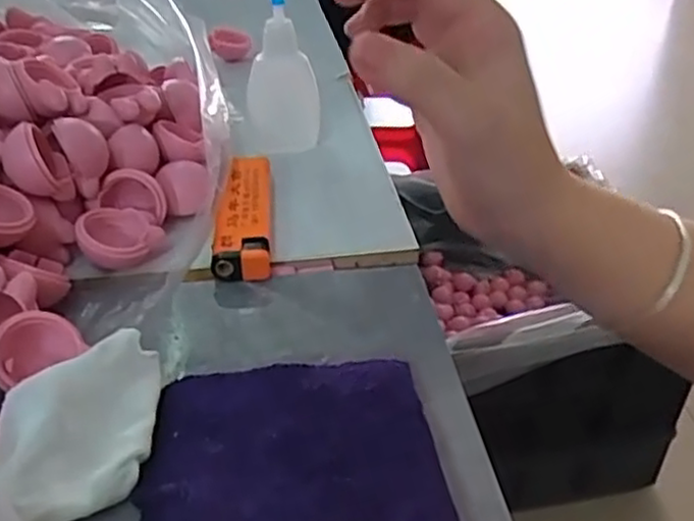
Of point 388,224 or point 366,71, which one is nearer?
point 366,71

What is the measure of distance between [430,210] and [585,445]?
1.363 ft

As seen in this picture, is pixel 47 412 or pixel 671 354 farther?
pixel 671 354

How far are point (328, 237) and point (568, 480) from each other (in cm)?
87.0

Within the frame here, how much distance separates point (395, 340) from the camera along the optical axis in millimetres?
262

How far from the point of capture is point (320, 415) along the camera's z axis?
0.22 m

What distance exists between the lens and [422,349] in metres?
0.26

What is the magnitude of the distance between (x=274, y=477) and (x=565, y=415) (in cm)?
91.2

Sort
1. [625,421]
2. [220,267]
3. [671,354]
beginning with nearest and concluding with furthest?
[220,267]
[671,354]
[625,421]

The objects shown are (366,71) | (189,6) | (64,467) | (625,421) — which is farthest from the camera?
(625,421)

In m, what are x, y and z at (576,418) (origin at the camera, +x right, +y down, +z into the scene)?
(0.326, 0.224, 1.045)

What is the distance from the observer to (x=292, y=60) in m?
0.35

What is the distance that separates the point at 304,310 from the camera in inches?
10.72

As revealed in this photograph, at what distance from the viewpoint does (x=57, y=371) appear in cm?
21.6

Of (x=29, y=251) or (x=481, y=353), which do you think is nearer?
(x=29, y=251)

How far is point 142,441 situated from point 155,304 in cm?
7.8

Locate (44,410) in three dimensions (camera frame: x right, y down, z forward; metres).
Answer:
(-0.087, 0.043, 0.205)

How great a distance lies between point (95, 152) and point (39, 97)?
0.108 feet

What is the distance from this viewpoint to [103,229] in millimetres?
292

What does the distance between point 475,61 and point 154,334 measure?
0.16m

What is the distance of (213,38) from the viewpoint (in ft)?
1.52

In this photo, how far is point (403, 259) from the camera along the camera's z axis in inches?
12.03

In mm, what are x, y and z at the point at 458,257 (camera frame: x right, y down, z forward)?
(176, -5, 1156)
